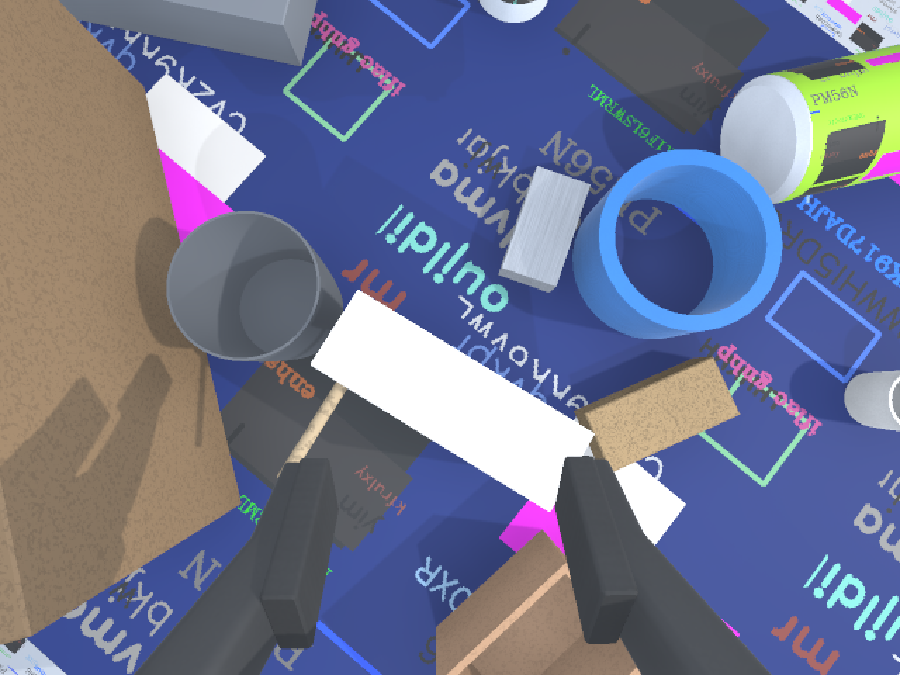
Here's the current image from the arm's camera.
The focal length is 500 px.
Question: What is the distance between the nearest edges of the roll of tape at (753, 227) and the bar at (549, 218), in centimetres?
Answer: 0.5

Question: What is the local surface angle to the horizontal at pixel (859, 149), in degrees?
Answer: 42

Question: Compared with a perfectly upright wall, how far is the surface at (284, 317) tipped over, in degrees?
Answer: 90

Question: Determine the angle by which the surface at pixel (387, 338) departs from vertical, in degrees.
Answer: 90

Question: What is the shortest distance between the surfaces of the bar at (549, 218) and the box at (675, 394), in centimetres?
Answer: 6.8

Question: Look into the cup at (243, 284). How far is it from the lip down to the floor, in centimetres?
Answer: 6.8

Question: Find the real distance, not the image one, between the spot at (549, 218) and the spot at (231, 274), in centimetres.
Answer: 17.3

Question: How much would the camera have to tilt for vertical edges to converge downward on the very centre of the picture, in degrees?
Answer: 5

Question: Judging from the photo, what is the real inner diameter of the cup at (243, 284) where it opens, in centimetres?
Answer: 6.2

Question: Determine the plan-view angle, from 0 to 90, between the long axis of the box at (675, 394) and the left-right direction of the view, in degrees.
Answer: 23

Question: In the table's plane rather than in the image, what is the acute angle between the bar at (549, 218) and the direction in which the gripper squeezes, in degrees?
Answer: 70

